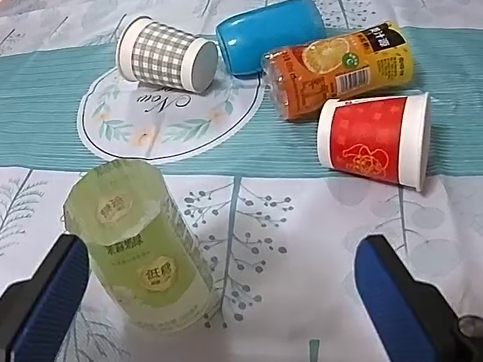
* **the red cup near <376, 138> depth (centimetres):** 27.4
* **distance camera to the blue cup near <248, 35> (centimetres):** 40.6
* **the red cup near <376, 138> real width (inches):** 2.2
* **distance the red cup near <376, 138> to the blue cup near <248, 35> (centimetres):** 18.2
